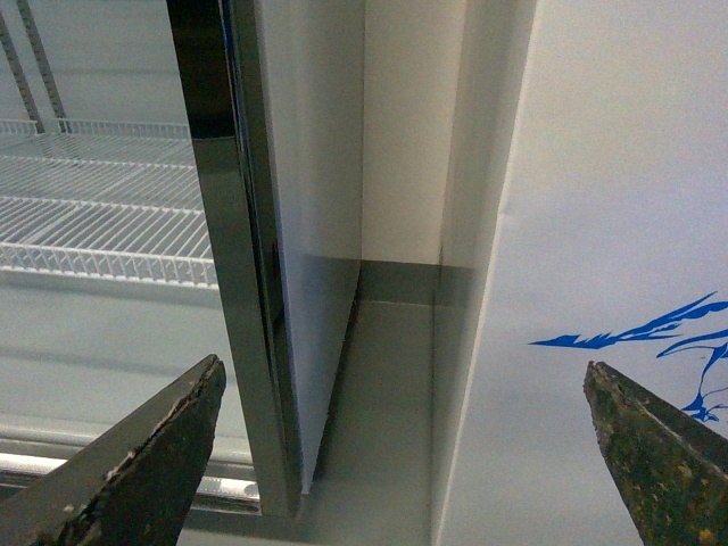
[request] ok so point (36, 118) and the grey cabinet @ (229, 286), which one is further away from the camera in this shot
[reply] Point (36, 118).
